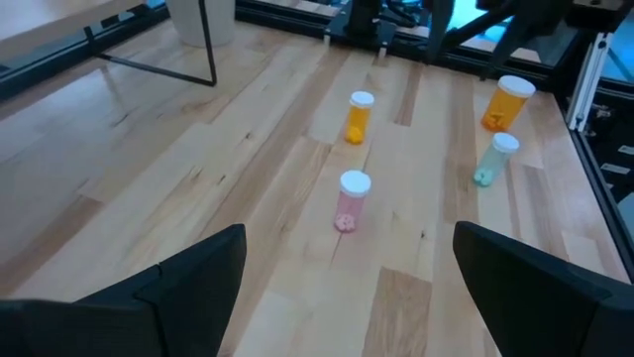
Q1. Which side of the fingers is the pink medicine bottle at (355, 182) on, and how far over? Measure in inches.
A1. right: 0.7

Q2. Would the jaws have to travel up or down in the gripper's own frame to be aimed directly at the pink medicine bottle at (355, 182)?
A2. down

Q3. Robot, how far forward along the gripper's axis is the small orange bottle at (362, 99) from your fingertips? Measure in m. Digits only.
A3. 0.281

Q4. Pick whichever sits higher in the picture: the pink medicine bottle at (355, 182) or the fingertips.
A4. the pink medicine bottle at (355, 182)

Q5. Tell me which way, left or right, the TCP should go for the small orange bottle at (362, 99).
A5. right

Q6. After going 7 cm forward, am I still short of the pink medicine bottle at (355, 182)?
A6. yes

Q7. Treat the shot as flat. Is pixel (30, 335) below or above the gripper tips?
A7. below

